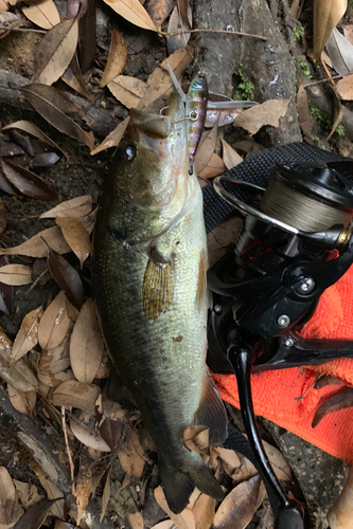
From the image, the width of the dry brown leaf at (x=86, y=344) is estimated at 0.024m.
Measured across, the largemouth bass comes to 0.068m.
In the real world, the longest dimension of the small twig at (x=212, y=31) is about 0.080m.
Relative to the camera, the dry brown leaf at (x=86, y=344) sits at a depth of 0.314m.
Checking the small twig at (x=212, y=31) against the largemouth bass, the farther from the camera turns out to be the small twig.
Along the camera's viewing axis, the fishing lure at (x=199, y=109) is 0.253m out.
